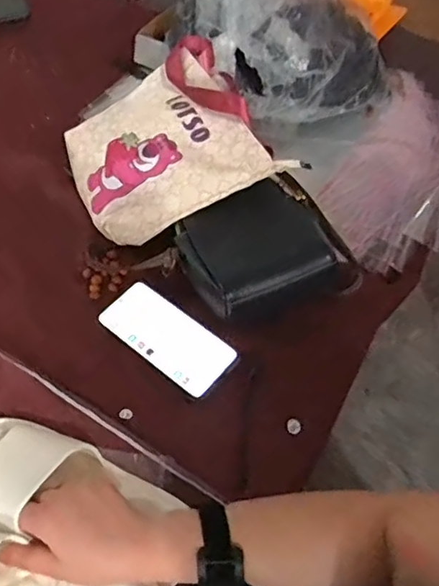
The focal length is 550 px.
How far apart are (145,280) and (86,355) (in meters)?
0.11

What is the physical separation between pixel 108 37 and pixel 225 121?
0.44 meters

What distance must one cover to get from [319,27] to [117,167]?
36.1 centimetres

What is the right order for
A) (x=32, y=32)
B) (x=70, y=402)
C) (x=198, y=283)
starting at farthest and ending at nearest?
(x=32, y=32) → (x=198, y=283) → (x=70, y=402)

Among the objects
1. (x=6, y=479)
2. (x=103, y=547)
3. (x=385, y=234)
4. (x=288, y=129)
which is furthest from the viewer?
(x=288, y=129)

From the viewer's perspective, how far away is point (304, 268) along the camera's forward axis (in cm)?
62.5

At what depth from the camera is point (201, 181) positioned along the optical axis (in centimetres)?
66.9

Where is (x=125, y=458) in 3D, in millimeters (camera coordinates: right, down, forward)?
(-94, 165, 546)

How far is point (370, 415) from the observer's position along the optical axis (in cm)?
137.0

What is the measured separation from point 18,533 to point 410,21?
1222 mm

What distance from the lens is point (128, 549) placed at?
433mm

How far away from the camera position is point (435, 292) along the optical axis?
1553mm

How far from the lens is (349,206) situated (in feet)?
2.51

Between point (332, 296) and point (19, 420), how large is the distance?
374 mm

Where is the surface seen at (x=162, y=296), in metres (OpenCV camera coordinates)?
(-0.068, 0.004, 0.650)

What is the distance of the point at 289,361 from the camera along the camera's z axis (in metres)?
0.61

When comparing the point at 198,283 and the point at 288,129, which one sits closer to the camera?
the point at 198,283

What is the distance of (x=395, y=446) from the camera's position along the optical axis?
4.372ft

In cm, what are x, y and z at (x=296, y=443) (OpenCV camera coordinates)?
(8.0, 15.6, 56.8)

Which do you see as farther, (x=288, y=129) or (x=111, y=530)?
(x=288, y=129)

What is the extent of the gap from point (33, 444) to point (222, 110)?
1.527 feet

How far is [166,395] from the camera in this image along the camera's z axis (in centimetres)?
59.7

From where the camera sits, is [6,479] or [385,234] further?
[385,234]
